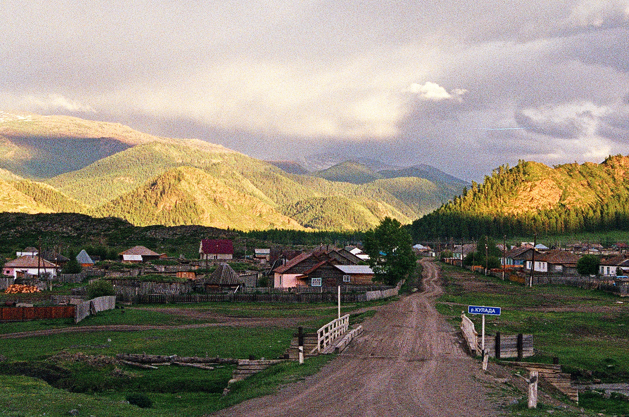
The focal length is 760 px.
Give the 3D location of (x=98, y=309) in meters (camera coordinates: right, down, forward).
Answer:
(-19.52, 8.94, 73.27)

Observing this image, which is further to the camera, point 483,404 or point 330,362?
point 330,362

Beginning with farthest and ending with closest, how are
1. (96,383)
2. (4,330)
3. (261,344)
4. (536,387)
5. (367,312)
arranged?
1. (367,312)
2. (4,330)
3. (261,344)
4. (96,383)
5. (536,387)

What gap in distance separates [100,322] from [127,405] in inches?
1368

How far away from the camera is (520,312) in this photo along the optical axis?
7670 centimetres

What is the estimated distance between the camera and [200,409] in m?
32.4

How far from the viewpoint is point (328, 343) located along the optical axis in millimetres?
46116

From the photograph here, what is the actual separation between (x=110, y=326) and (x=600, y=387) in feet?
127

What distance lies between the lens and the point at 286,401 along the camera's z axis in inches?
1203

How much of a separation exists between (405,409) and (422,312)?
47670mm

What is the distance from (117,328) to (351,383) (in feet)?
107

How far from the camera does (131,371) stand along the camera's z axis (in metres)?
43.9

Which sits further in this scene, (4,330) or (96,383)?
(4,330)

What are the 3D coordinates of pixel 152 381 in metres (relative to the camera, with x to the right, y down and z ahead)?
(-8.10, 8.67, 41.02)

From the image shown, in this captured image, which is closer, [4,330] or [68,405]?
[68,405]

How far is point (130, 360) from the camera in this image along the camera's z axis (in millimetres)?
46578

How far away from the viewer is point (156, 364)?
45.9 m

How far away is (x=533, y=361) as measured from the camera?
43.4 metres

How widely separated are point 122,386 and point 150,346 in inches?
439

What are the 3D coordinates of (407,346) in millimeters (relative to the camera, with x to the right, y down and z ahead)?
(5894, 8485, 48583)

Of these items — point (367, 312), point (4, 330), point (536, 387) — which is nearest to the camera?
point (536, 387)

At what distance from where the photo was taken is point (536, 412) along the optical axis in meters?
27.1

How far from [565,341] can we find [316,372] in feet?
87.3
